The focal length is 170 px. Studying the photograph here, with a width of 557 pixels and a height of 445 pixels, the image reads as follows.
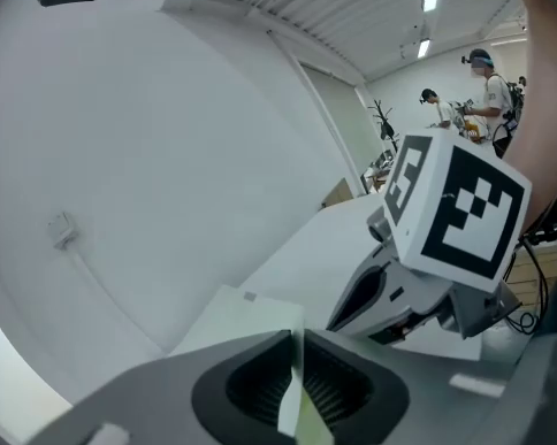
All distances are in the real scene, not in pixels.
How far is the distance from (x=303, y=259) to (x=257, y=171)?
52.6 cm

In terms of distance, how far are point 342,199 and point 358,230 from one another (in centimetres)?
93.9

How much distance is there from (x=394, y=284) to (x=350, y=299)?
2.12 inches

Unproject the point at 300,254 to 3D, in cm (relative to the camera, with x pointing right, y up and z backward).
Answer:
(7.2, -10.4, -55.6)

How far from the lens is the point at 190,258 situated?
573mm

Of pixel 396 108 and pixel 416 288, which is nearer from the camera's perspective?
pixel 416 288

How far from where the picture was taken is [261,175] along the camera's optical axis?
2.854 feet

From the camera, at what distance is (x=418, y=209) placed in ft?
0.223

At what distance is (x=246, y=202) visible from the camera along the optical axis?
2.551 ft

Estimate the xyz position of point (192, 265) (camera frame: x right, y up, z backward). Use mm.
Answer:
(-300, -141, -571)

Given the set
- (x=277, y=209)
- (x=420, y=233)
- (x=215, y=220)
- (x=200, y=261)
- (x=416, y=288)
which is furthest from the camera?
(x=277, y=209)

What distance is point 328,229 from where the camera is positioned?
0.607m

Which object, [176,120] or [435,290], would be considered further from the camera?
[176,120]

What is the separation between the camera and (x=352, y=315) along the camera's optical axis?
129 mm

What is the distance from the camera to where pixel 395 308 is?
0.307 feet

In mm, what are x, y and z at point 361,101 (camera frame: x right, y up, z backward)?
(2067, 3238, -3873)

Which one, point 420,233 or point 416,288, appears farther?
point 416,288

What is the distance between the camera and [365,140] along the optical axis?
2.975 meters

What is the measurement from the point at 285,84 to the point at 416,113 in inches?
166.42

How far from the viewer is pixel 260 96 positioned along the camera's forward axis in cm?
100.8

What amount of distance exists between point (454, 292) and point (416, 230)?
1.92 inches

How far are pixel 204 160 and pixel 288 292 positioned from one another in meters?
0.607

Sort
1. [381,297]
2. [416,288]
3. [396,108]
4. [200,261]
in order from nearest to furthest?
[416,288] → [381,297] → [200,261] → [396,108]
